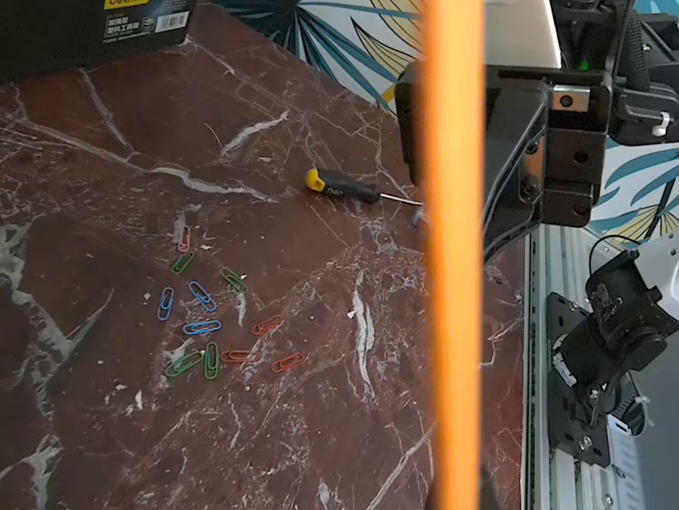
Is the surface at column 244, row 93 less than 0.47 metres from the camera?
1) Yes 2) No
2
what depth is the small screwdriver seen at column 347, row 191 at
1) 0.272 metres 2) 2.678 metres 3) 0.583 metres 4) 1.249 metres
3
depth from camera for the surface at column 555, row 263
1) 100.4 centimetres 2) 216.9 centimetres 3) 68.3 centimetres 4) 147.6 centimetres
3
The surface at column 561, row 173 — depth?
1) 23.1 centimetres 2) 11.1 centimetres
1
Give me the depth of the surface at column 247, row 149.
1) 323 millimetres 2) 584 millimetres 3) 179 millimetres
2
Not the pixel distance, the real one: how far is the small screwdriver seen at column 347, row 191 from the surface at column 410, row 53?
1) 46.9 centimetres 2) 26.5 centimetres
2
